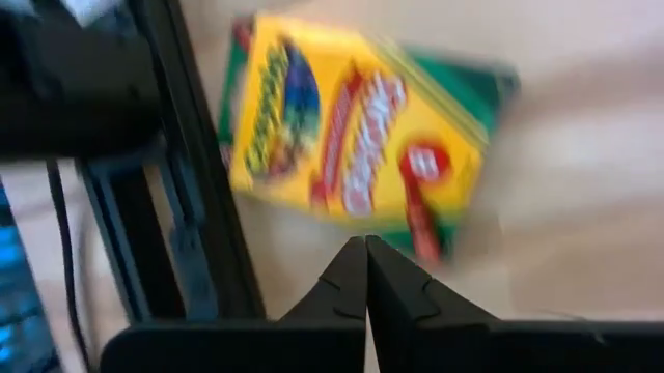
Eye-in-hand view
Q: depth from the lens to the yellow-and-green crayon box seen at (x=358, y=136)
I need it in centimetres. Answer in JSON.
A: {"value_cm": 13.2}
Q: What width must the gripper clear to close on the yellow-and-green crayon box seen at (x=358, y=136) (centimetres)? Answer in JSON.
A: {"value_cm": 7.4}
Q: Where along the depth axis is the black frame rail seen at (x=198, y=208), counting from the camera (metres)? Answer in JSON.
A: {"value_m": 0.153}
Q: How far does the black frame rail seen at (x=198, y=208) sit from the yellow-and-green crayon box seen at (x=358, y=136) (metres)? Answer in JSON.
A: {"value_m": 0.080}
